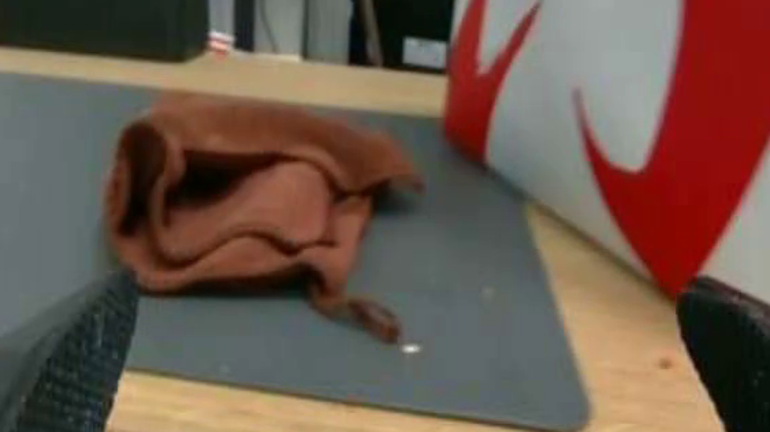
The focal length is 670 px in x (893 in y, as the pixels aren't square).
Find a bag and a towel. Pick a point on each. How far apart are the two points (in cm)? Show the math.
Bag: pixel (732, 43), depth ~ 29.0 cm
Towel: pixel (238, 207), depth ~ 30.4 cm
Gap across the image ~ 22.4 cm
Depth gap = 30.4 - 29.0 = 1.4 cm
Straight-line distance = sqrt(gap across the image**2 + depth gap**2) = sqrt(22.4**2 + 1.4**2) = 22.4 cm
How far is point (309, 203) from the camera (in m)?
0.32
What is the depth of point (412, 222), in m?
0.37
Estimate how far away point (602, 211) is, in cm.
37.2
